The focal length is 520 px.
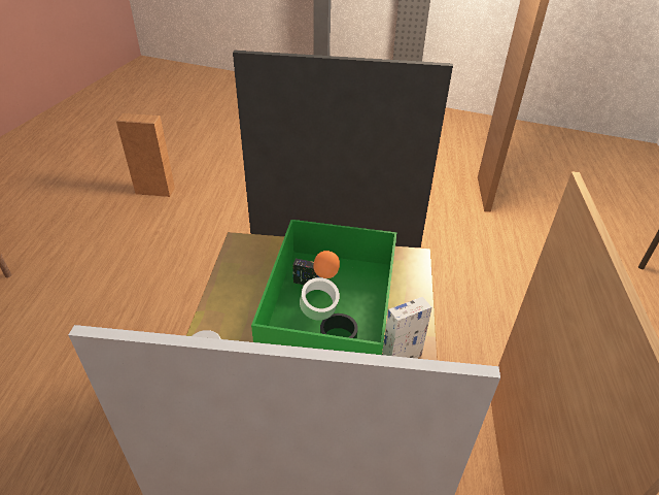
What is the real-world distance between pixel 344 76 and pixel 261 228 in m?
0.68

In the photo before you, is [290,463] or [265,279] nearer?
[290,463]

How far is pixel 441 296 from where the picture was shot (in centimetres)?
240.0

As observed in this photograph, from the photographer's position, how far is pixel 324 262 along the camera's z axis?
132.9cm

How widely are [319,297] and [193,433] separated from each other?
1.822ft

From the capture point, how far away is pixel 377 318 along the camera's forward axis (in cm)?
136.6

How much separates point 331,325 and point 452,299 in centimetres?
120.3

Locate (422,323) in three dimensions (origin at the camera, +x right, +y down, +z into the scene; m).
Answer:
(0.212, 0.172, 1.188)

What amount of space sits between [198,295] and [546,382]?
4.996 ft

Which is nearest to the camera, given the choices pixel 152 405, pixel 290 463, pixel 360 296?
pixel 152 405

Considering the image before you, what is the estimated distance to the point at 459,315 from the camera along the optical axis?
2316 millimetres

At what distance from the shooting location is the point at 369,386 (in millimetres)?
799

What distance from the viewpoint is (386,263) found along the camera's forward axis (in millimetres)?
1522

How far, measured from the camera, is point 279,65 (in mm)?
1560

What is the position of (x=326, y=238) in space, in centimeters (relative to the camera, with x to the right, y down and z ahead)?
(-0.7, -2.5, 150.0)

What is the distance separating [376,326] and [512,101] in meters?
1.64

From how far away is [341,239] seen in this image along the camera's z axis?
58.80 inches

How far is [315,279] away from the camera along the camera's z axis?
129.5 cm

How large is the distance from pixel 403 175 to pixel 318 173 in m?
0.29

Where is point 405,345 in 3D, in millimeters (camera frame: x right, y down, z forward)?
(175, 228, 1213)

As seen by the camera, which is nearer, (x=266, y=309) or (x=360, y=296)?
(x=266, y=309)

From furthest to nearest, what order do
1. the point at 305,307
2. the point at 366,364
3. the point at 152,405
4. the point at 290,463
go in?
the point at 305,307 > the point at 290,463 > the point at 152,405 > the point at 366,364

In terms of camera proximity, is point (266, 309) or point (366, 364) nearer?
point (366, 364)
